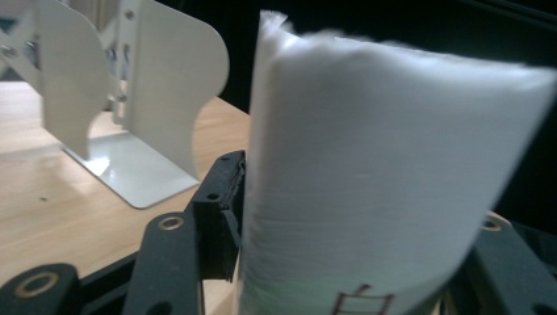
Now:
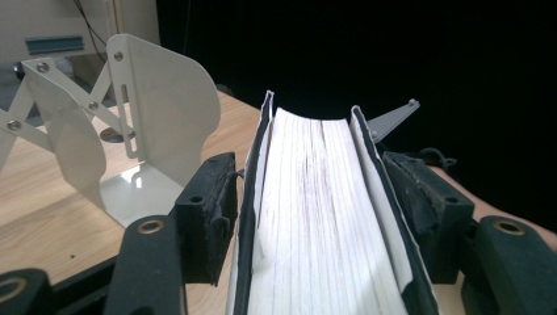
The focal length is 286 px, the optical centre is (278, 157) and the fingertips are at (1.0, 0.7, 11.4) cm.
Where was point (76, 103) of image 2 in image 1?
[93, 32]
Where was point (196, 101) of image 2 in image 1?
[202, 67]
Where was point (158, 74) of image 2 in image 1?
[166, 37]
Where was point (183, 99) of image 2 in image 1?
[188, 64]
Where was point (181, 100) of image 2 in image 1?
[186, 65]
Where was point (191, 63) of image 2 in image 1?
[206, 29]
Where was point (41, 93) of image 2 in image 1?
[50, 24]
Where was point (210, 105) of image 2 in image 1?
[215, 74]
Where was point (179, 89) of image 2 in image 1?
[186, 54]
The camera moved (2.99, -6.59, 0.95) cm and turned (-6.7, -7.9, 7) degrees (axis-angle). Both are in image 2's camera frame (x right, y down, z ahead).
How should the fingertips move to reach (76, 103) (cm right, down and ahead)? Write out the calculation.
Same point in image 1: (93, 32)
Lens distortion: small
With the camera's turn undone = (93, 32) rotated by (6.7, 7.9, -7) degrees = (122, 23)
Parallax in y = 23 - 103 = -80 px
Pixels from centre = 23 - 157 = -134 px
Depth = (focal length * move down - pixels from centre * move ahead) / parallax = (286 * (-6.59) - (-134) * 0.95) / (-80) = (-1884.74 - (-127.3)) / (-80) = -1757.44 / (-80) = 22.0 cm
Right of the camera = (x - centre x) * depth / focal length = (76 - 278) * 22.0 / 286 = -15.5 cm
Down from the camera = (y - centre y) * depth / focal length = (103 - 157) * 22.0 / 286 = -4.2 cm
From the fingertips = (right, down, depth) - fingertips = (-15.5, -4.2, 22.0) - (1.0, 0.7, 11.4) = (-16.5, -4.9, 10.6) cm
Between the fingers? no
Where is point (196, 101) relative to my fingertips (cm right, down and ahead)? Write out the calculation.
Same point in image 1: (202, 67)
Lens distortion: small
With the camera's turn undone = (202, 67) rotated by (6.7, 7.9, -7) degrees = (228, 40)
Parallax in y = 40 - 101 = -61 px
Pixels from centre = 40 - 157 = -117 px
Depth = (focal length * move down - pixels from centre * move ahead) / parallax = (286 * (-6.59) - (-117) * 0.95) / (-61) = (-1884.74 - (-111.15)) / (-61) = -1773.59 / (-61) = 29.1 cm
Right of the camera = (x - centre x) * depth / focal length = (196 - 278) * 29.1 / 286 = -8.3 cm
Down from the camera = (y - centre y) * depth / focal length = (101 - 157) * 29.1 / 286 = -5.7 cm
From the fingertips = (right, down, depth) - fingertips = (-8.3, -5.7, 29.1) - (1.0, 0.7, 11.4) = (-9.3, -6.4, 17.7) cm
Between the fingers? no
